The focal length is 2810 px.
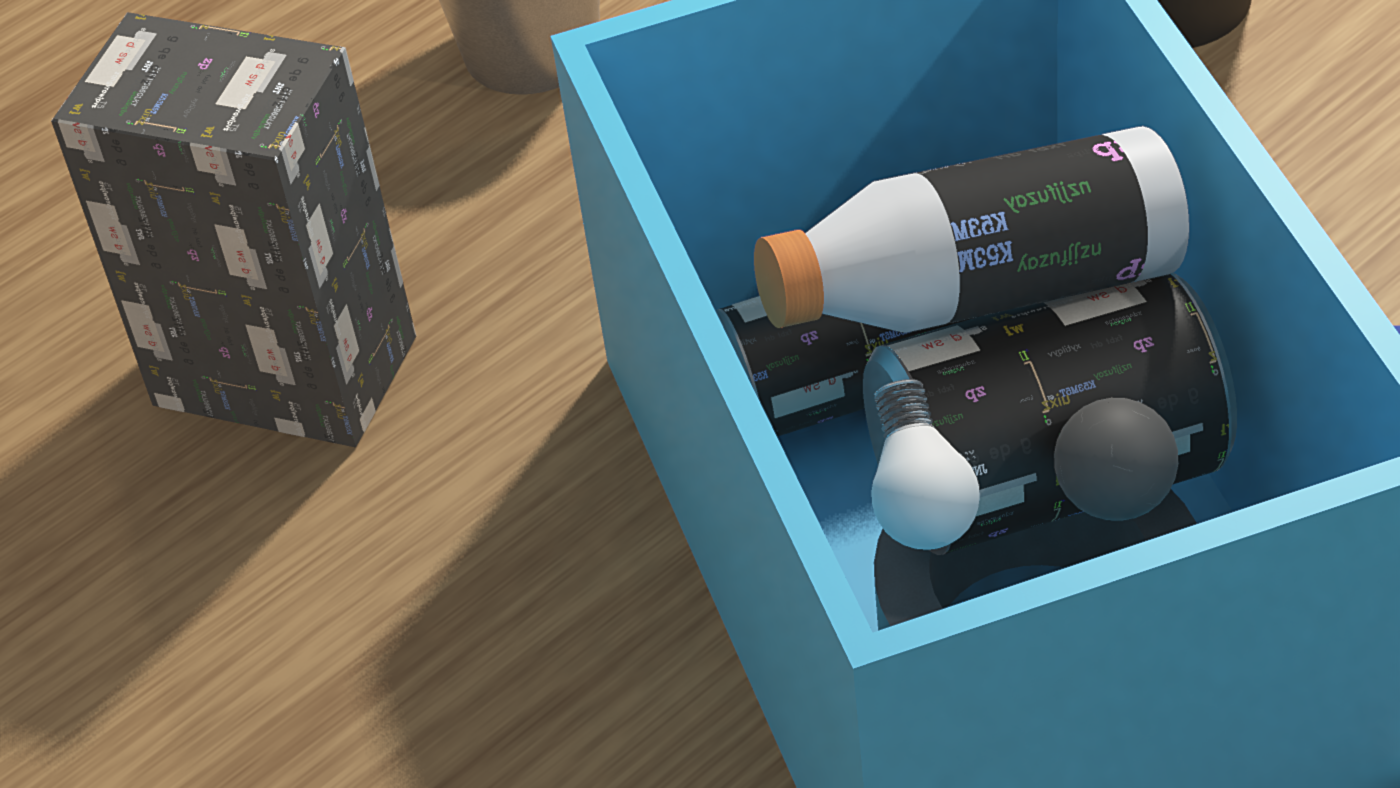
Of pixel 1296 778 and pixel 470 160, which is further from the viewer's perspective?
pixel 470 160

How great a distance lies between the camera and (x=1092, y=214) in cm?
91.7

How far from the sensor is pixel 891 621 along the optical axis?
956mm

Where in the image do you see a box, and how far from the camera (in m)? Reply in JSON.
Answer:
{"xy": [240, 224], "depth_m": 1.020}

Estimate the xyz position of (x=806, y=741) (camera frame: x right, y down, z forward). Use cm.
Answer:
(3.5, 11.4, 92.2)

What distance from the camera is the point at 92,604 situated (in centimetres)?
106.0

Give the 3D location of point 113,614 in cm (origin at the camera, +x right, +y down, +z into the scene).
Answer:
(-22.1, 8.3, 105.6)

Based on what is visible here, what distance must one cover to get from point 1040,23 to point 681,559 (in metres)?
0.242

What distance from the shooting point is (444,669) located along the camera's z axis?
102.4 centimetres

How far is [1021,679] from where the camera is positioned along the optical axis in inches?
32.64

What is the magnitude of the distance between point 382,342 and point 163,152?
139mm

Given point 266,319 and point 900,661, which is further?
point 266,319

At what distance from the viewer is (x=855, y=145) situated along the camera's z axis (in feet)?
3.503

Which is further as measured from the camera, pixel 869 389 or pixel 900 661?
pixel 869 389

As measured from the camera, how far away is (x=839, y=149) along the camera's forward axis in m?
1.066

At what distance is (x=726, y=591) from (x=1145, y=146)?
0.215 meters

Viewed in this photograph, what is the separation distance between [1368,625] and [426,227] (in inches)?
18.47

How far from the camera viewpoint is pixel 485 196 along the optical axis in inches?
46.86

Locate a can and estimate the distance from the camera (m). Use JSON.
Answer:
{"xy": [1053, 373], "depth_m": 0.928}
